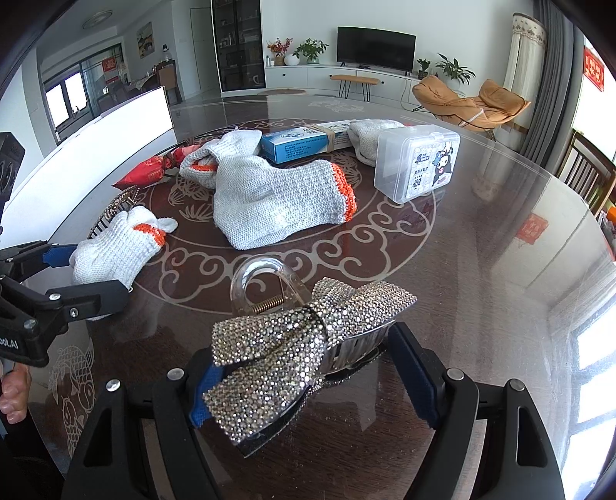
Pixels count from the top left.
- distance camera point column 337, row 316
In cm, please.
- It's about 8.9cm away.
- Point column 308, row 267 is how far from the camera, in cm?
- The camera is 15.1cm from point column 308, row 267.
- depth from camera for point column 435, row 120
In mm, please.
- It's roughly 380mm from the lens.
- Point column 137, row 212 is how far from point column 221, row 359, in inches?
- That's roughly 5.1in.
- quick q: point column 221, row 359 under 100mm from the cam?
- Yes.
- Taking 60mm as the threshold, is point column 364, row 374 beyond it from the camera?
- Yes.
